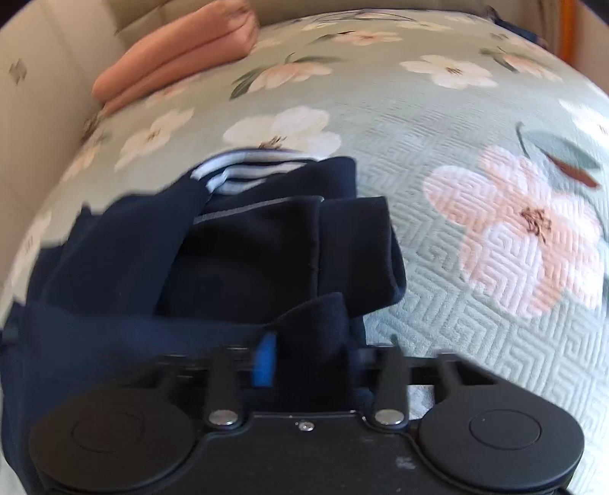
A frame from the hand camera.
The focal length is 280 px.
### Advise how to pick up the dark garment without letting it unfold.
Grip it gently through all its layers and lift it slowly while keeping it supported from below.

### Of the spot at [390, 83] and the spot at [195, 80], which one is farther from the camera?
the spot at [195, 80]

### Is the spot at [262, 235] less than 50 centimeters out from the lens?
yes

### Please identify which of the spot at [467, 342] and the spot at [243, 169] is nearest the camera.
the spot at [467, 342]

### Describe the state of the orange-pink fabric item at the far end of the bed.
It is neatly folded into a thick bundle.

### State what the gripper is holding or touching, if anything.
The gripper appears to be touching the dark navy fabric, which lies right between and around its fingers.

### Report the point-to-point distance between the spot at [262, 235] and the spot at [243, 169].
around 10.7 centimeters

